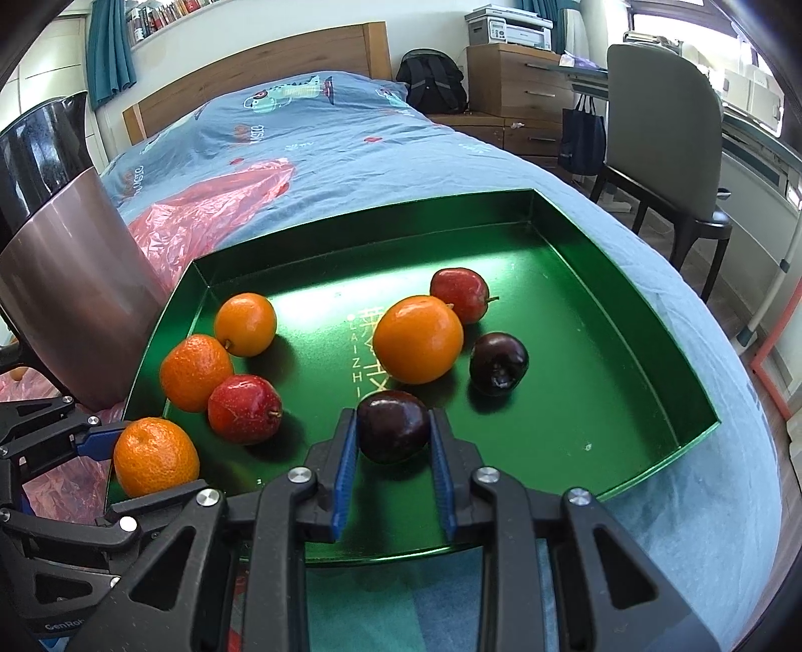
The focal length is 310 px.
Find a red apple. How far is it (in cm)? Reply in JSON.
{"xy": [457, 295], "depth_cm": 15.6}
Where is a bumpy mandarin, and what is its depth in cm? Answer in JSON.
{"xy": [155, 457], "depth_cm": 9.5}
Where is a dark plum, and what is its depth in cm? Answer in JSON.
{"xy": [394, 423], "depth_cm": 10.9}
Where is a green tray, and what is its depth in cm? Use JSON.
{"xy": [626, 320], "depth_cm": 14.4}
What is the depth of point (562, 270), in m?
0.193
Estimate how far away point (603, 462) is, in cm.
10.9
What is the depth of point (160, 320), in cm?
17.4
